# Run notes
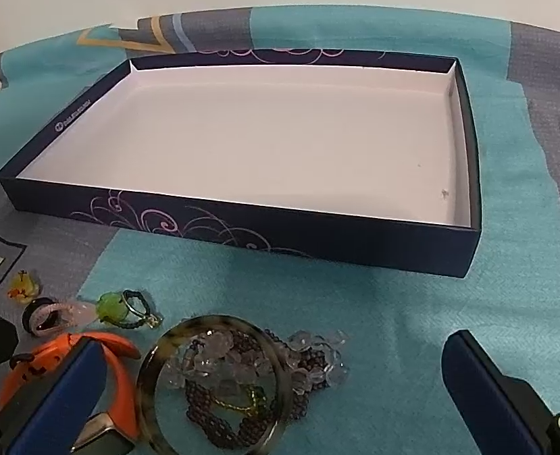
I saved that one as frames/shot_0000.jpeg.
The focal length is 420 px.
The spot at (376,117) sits 27.8 cm from the camera.
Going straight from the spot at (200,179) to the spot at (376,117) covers 12.9 cm.
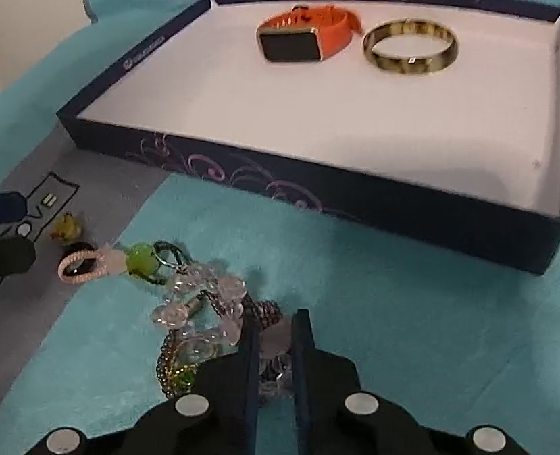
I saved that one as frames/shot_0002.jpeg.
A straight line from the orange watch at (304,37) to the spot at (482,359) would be 21.0 cm long.
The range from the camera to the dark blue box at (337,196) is 15.9 cm.
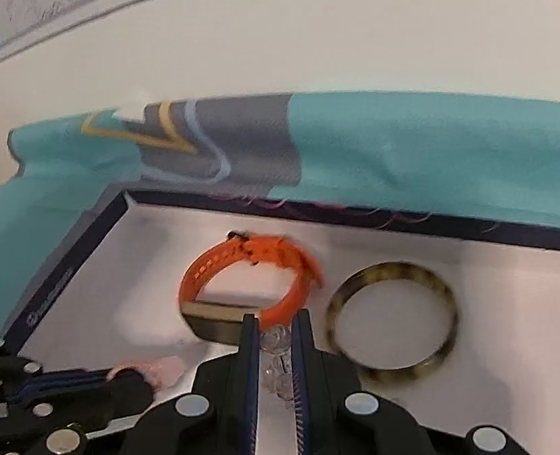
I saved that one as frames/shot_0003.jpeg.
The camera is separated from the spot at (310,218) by 21.7 cm.
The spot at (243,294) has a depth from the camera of 21.7 cm.
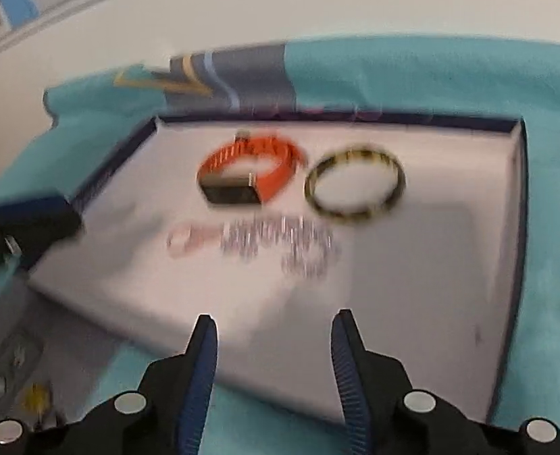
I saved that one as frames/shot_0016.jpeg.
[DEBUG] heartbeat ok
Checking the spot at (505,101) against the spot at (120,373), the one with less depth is the spot at (120,373).
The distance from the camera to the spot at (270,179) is 25.5 cm.
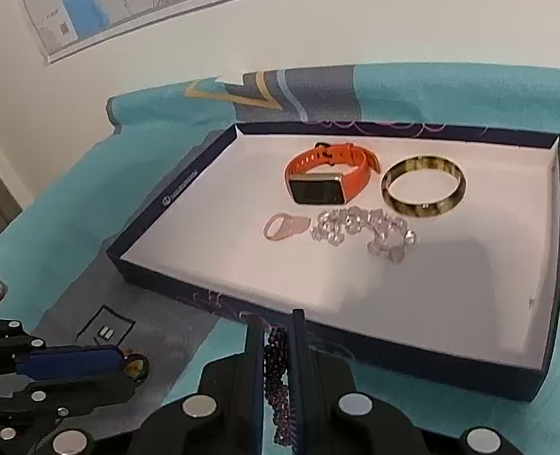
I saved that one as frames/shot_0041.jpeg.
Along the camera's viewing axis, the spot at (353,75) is 38.4 cm out.
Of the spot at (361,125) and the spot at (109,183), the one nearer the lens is the spot at (361,125).
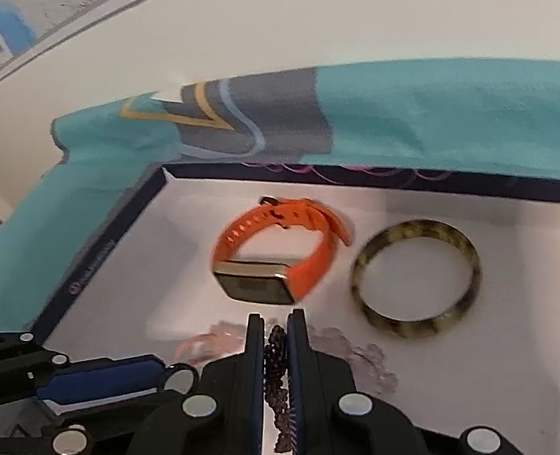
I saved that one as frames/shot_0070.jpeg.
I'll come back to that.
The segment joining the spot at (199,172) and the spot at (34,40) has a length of 35.8 cm.
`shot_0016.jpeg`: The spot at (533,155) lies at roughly 22.4 cm from the camera.
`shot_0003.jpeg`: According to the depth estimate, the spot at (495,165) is 22.3 cm from the camera.
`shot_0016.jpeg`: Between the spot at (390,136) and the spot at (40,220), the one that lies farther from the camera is the spot at (390,136).
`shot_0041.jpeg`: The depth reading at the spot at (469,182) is 27.4 cm.
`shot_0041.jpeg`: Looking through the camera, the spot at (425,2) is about 31.2 cm away.
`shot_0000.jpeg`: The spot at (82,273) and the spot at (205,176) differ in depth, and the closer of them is the spot at (82,273).
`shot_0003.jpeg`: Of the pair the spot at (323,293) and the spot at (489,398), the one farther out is the spot at (323,293).
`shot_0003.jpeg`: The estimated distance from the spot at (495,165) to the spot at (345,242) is 10.6 cm.
